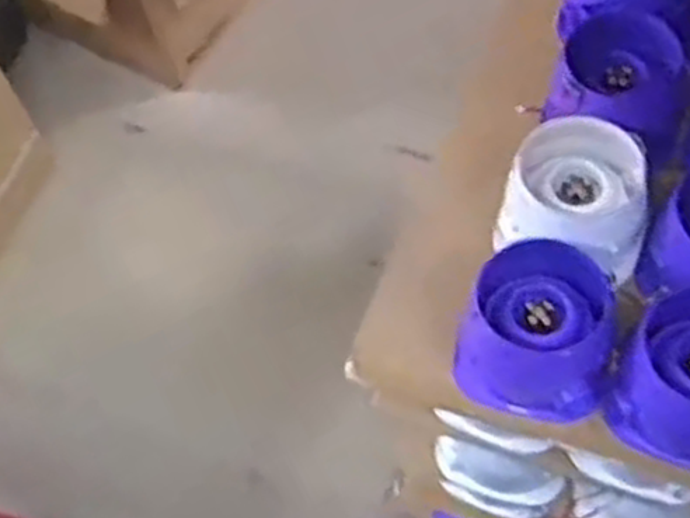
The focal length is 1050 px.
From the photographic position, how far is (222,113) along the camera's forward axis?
1819 millimetres

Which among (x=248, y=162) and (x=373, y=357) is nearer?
(x=373, y=357)

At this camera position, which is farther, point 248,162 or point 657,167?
point 248,162

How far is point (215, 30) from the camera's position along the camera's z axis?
1.787 meters

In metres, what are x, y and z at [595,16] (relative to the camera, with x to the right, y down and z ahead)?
(0.248, -0.241, 1.033)

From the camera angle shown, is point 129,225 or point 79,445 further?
point 129,225

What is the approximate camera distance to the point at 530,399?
0.910 meters

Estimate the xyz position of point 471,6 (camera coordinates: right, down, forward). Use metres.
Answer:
(0.217, -0.431, 1.786)

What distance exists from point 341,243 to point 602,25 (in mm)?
770

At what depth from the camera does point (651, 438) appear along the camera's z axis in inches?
34.45

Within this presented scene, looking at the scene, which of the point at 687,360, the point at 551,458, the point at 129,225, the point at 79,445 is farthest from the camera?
the point at 129,225

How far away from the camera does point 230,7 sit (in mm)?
1767

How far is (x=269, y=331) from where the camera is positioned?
170.2cm

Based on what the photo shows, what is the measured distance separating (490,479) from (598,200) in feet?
0.973

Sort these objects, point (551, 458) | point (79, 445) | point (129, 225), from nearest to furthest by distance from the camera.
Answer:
point (551, 458)
point (79, 445)
point (129, 225)

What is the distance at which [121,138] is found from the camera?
5.959ft

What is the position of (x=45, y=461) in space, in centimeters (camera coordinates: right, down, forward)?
(-44.3, 29.9, 156.8)

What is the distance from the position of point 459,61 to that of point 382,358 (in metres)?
0.961

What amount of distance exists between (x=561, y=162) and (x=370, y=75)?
2.909 feet

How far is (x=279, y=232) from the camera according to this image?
1757 millimetres

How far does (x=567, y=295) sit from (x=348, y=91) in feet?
3.229

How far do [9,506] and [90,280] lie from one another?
38.5cm

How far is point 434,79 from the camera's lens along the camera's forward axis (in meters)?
1.813
